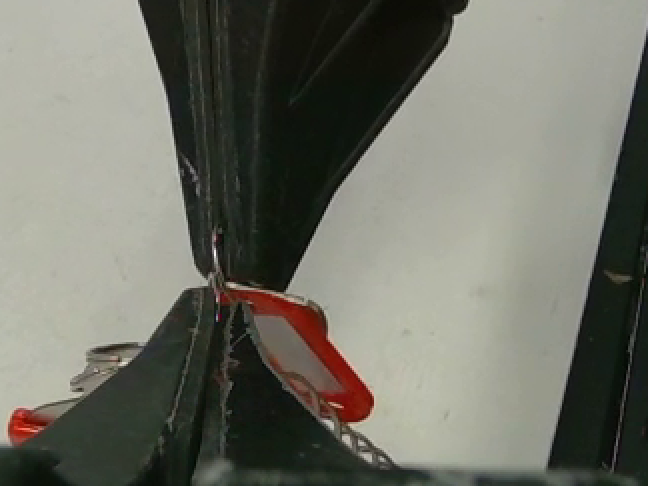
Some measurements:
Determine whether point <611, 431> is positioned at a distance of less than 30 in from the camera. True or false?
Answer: True
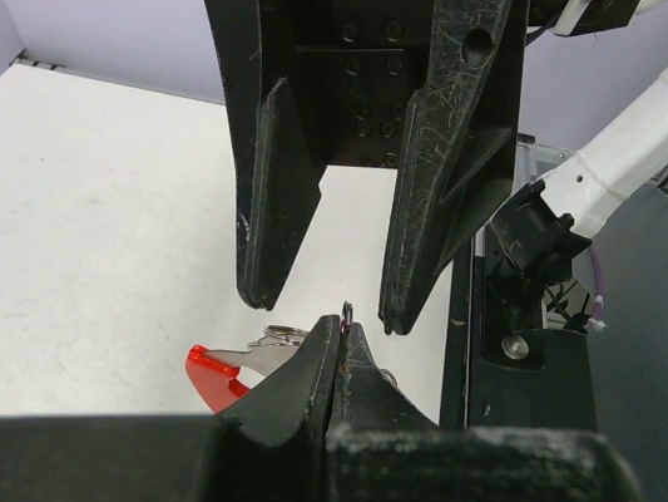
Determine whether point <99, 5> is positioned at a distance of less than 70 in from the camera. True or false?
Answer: True
